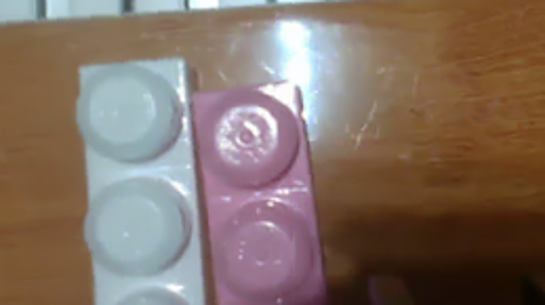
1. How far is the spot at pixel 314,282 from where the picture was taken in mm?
268
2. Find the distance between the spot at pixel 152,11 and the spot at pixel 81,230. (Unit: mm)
71
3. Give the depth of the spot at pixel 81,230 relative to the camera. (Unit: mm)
294
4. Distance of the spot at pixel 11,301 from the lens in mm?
295
